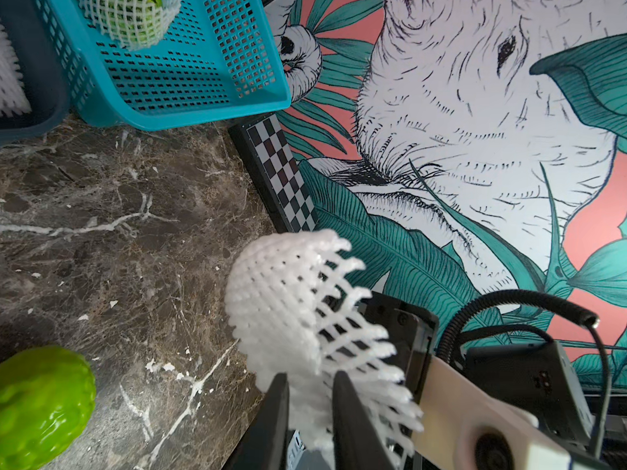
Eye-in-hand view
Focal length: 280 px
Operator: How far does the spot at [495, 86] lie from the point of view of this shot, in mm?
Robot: Around 533 mm
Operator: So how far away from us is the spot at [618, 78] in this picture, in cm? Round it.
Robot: Around 46 cm
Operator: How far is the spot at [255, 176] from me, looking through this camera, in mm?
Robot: Around 532 mm
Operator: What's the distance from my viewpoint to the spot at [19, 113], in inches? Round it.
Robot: Around 8 in
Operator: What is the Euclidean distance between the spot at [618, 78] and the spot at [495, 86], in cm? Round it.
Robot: Around 17 cm
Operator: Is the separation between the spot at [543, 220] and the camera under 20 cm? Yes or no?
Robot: No
